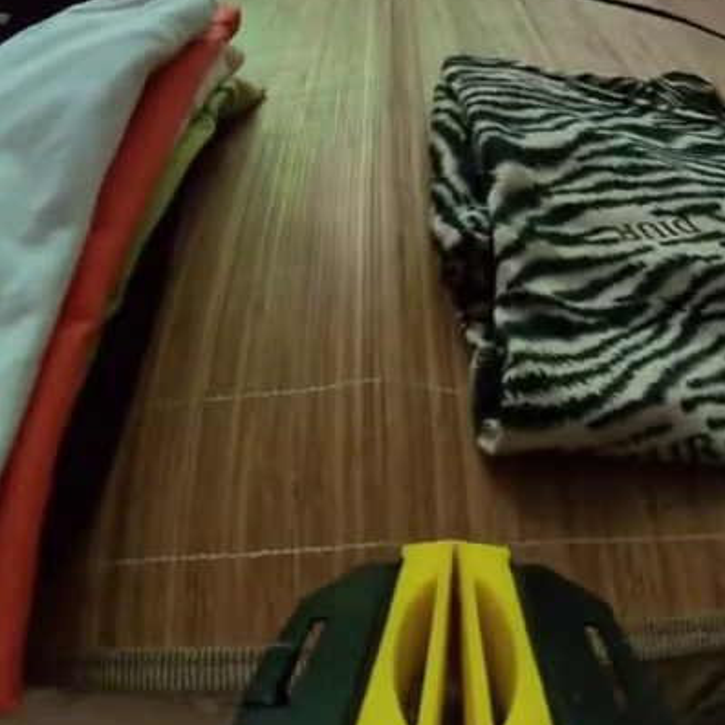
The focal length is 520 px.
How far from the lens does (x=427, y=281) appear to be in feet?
0.90

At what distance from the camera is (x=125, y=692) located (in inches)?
6.41

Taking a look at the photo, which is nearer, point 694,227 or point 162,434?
point 162,434

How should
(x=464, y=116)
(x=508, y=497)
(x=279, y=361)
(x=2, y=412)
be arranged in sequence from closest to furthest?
1. (x=2, y=412)
2. (x=508, y=497)
3. (x=279, y=361)
4. (x=464, y=116)

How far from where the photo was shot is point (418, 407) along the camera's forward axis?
0.23 metres

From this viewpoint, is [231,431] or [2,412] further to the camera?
[231,431]

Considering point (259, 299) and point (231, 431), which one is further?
point (259, 299)

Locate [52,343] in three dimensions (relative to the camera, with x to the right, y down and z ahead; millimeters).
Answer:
(-127, -17, 201)

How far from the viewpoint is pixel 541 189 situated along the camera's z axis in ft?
0.95

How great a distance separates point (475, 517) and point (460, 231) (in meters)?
0.14

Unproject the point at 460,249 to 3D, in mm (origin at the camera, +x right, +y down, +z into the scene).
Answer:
(46, -57, 258)

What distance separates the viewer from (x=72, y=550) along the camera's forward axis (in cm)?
19.9

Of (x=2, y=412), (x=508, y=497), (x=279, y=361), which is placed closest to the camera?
(x=2, y=412)

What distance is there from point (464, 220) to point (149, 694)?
26.4cm

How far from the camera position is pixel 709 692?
6.67 inches

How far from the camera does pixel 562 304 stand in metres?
0.24

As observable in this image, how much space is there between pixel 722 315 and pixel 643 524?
0.14m

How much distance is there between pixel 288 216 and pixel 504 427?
0.19 meters

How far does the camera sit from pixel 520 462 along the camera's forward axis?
211 mm

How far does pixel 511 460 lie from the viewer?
21.1 cm

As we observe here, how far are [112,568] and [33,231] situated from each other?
0.15 metres

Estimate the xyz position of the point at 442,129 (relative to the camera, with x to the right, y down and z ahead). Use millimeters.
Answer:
(47, -161, 346)

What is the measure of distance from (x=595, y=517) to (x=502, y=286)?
0.369 feet
